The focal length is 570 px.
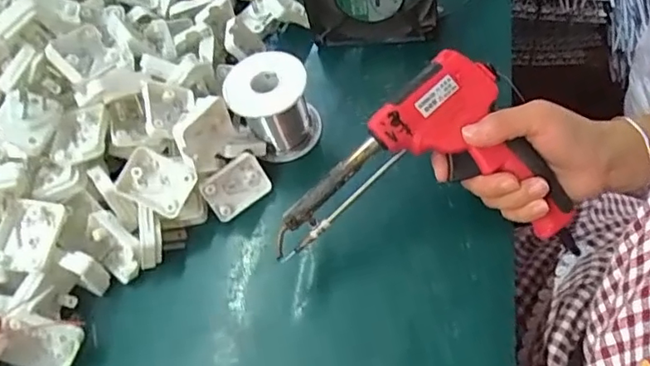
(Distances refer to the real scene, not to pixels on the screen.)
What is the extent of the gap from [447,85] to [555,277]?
7.93 inches

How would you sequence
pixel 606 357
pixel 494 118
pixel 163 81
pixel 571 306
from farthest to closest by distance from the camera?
1. pixel 163 81
2. pixel 571 306
3. pixel 494 118
4. pixel 606 357

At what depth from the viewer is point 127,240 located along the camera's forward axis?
17.37 inches

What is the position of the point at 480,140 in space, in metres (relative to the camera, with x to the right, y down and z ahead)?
(0.105, -0.028, 0.372)

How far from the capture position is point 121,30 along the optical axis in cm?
49.4

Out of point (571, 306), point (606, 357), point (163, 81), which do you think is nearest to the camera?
point (606, 357)

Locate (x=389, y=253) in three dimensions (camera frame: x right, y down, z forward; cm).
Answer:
(5.2, 5.4, 44.7)

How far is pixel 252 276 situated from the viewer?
45.0 cm

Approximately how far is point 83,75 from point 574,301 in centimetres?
41.6

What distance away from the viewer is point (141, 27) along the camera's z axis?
0.548 m

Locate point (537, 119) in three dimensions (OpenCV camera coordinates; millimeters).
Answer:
(145, -43, 369)

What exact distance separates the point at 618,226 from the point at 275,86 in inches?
13.20

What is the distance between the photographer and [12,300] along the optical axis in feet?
1.372

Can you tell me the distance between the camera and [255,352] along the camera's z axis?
16.71 inches

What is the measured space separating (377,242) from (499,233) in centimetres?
9.5

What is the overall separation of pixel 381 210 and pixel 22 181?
0.257m

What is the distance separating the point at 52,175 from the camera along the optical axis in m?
0.454

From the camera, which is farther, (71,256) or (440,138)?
(71,256)

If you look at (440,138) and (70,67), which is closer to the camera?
(440,138)

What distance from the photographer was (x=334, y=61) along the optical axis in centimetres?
55.0

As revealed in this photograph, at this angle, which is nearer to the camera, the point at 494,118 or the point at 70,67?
the point at 494,118

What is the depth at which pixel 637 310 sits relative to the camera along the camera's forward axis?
0.245 m

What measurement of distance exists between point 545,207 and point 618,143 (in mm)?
70
